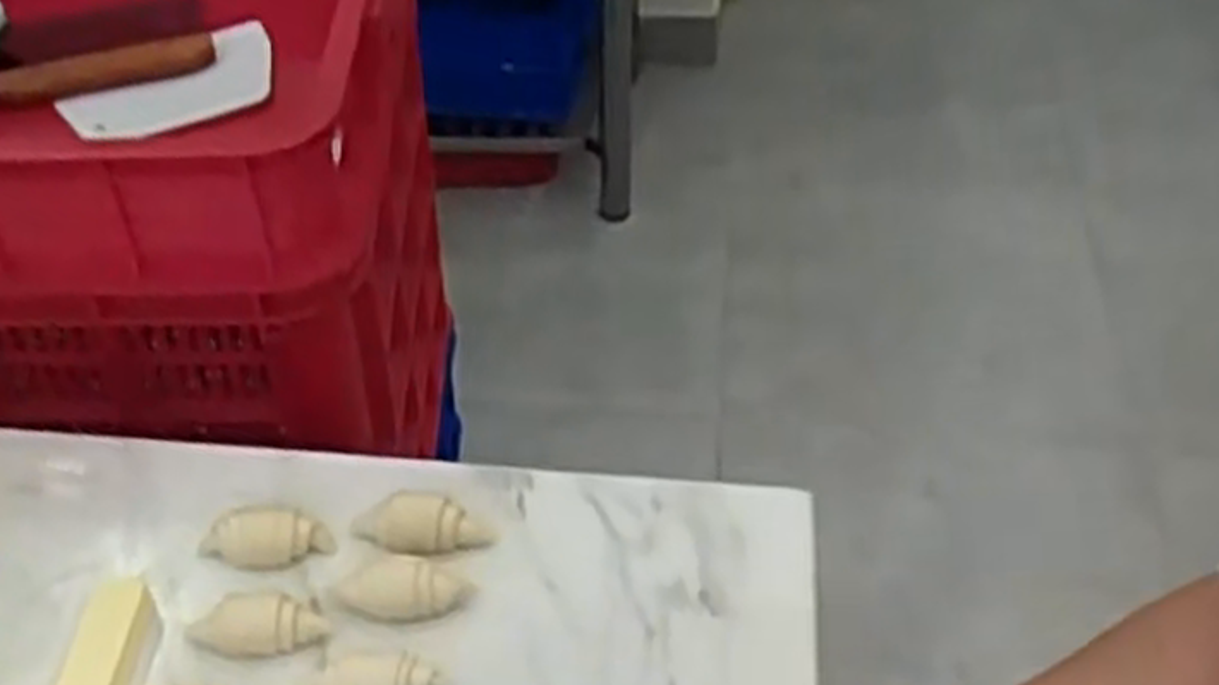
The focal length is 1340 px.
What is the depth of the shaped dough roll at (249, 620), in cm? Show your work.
Endpoints: (186, 629), (331, 629)
Physical span ≈ 7.2 cm
Apparent span = 331 - 186 = 145 px
Distance from the camera = focal length * physical span / apparent span = 1340 * 7.2 / 145 = 66.5 cm
